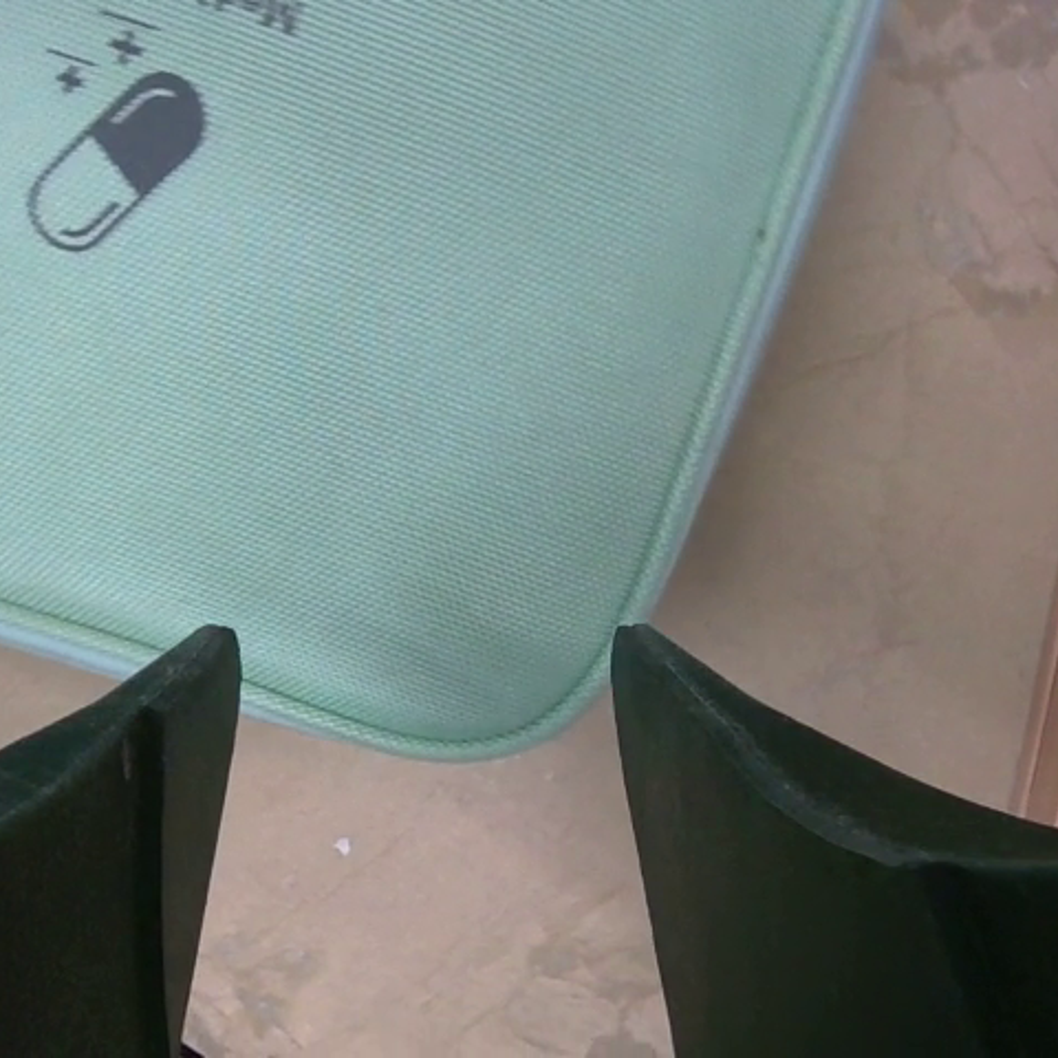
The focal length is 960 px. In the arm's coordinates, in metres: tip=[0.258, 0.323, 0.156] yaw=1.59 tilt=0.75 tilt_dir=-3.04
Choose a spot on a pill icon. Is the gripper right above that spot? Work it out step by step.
Pill icon: pixel (139, 137)
Where the gripper would land: (444, 587)
Gap right in the picture ≈ -0.056 m
Gap up in the picture ≈ 0.087 m
Picture right, in the arm's axes = (cos(yaw), sin(yaw)) = (cos(1.59), sin(1.59)) = (-0.019, 1.000)
Picture up, in the arm's axes = (-sin(yaw), cos(yaw)) = (-1.000, -0.019)
Move = gap right * picture right + gap up * picture up = -0.056 * (-0.019, 1.000) + 0.087 * (-1.000, -0.019) = (-0.086, -0.058) m
Target = tip + move = (0.258, 0.323) + (-0.086, -0.058) = (0.172, 0.265) m
Length of the move = sqrt((-0.086)^2 + (-0.058)^2) = 0.104 m
Lined up (within 0.02 m)? 0.104 >= 0.02, so no
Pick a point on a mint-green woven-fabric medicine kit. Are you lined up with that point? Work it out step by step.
Mint-green woven-fabric medicine kit: pixel (122, 320)
Where the gripper would land: (444, 587)
Gap right in the picture ≈ -0.062 m
Gap up in the picture ≈ 0.053 m
Picture right, in the arm's axes = (cos(yaw), sin(yaw)) = (cos(1.59), sin(1.59)) = (-0.019, 1.000)
Picture up, in the arm's axes = (-sin(yaw), cos(yaw)) = (-1.000, -0.019)
Move = gap right * picture right + gap up * picture up = -0.062 * (-0.019, 1.000) + 0.053 * (-1.000, -0.019) = (-0.052, -0.063) m
Target = tip + move = (0.258, 0.323) + (-0.052, -0.063) = (0.206, 0.260) m
Length of the move = sqrt((-0.052)^2 + (-0.063)^2) = 0.082 m
Lined up (within 0.02 m)? 0.082 >= 0.02, so no
